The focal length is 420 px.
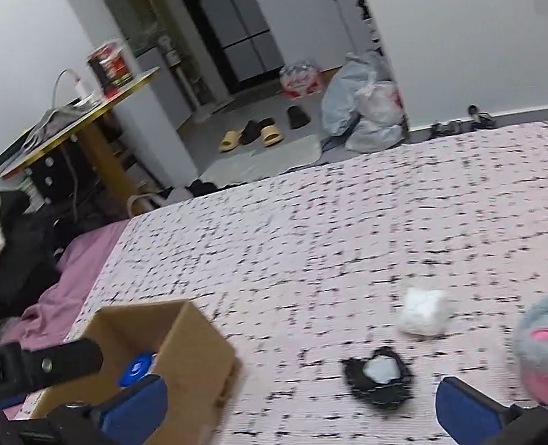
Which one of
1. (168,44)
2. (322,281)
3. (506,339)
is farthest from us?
(168,44)

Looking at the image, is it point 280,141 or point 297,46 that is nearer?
point 280,141

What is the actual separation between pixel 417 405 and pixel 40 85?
6.720ft

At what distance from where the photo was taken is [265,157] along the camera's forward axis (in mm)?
2049

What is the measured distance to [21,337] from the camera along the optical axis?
2.295 ft

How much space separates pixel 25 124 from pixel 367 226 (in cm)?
180.0

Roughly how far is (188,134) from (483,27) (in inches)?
89.04

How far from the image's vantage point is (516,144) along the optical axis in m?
0.528

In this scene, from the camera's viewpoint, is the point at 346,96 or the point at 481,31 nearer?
the point at 481,31

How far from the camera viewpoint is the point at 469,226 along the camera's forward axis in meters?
0.441

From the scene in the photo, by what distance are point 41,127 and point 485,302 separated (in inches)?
43.57

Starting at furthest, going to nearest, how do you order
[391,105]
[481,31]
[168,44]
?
[168,44] → [391,105] → [481,31]

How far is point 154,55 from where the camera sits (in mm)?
2949

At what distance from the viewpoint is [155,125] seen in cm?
196.2

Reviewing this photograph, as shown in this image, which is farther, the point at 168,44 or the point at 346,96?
the point at 168,44

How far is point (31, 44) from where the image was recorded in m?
1.597

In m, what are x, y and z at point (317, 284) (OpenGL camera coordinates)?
(0.049, -0.070, -0.470)

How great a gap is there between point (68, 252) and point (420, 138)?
1243mm

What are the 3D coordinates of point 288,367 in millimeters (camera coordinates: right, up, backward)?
(14, -139, -386)

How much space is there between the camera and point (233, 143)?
2360 millimetres

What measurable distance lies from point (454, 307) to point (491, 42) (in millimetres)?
1302

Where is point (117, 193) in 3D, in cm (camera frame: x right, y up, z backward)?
(-49.0, 10.1, -125.5)

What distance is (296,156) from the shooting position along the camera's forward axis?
190.2 centimetres
